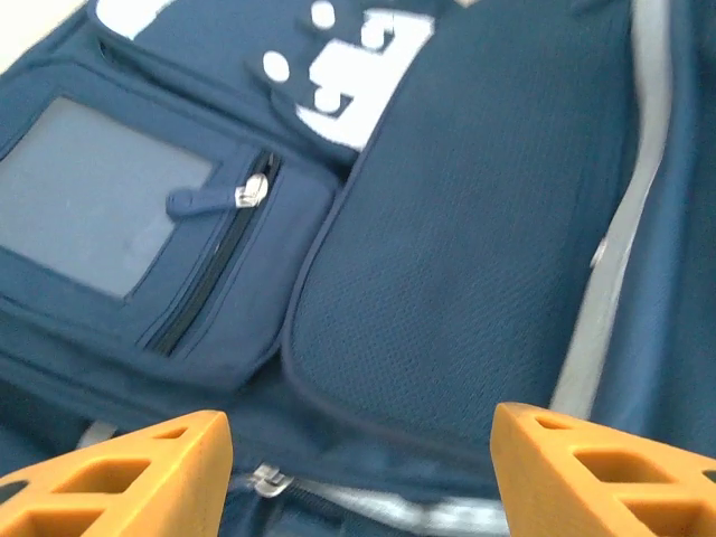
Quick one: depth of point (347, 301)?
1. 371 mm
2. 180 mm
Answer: 2
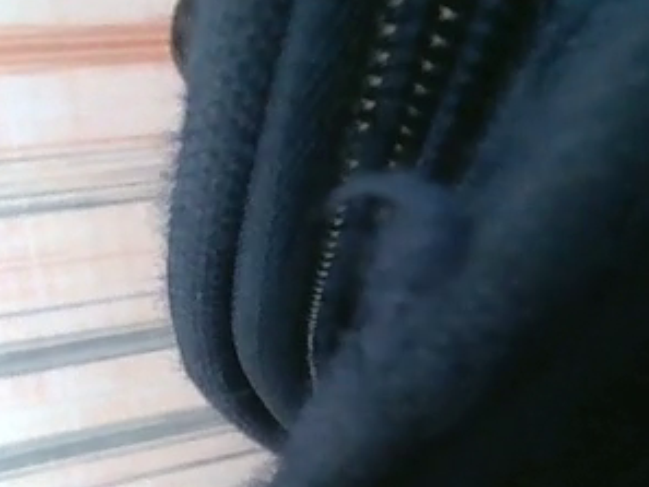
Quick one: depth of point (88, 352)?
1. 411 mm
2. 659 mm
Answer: 2
